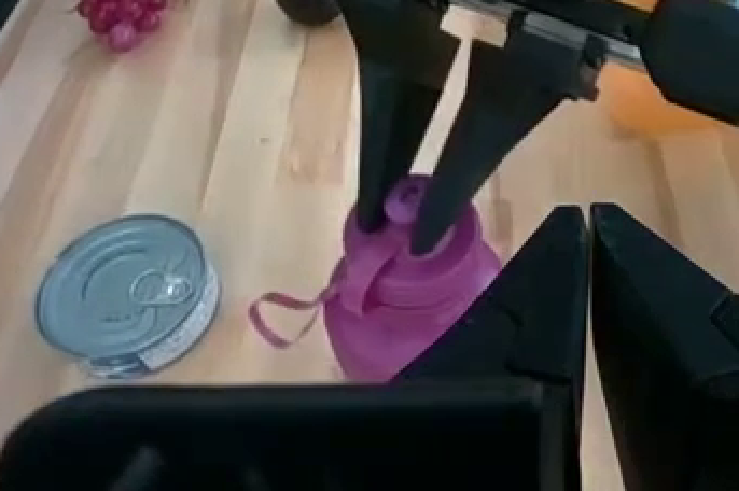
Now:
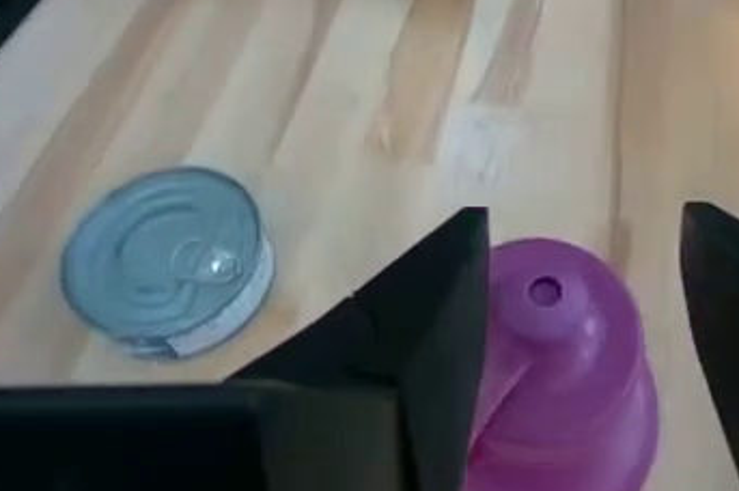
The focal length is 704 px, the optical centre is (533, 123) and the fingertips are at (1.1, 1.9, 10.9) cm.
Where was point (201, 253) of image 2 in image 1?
[156, 282]
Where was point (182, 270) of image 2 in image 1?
[141, 298]
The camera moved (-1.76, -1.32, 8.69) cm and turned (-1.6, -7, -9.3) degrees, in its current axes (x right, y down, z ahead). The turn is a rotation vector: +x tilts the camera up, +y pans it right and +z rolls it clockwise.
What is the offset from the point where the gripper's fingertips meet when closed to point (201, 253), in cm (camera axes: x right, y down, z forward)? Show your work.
Match in image 1: (156, 282)
Lens distortion: small
Corrected for the turn = (156, 282) rotated by (1.6, 7, 9.3) degrees = (244, 201)
Parallax in y = 201 - 253 = -52 px
Pixels from centre = 201 - 123 = 78 px
Depth = (focal length * move down - pixels from centre * move ahead) / parallax = (704 * (-1.32) - 78 * 8.69) / (-52) = (-929.28 - 677.82) / (-52) = -1607.1 / (-52) = 30.9 cm
Right of the camera: about -14.8 cm
Down from the camera: about 5.8 cm
From the fingertips = (right, down, depth) - fingertips = (-14.8, 5.8, 30.9) - (1.1, 1.9, 10.9) = (-15.9, 3.9, 20.0) cm
Is that point where the fingertips would close? no
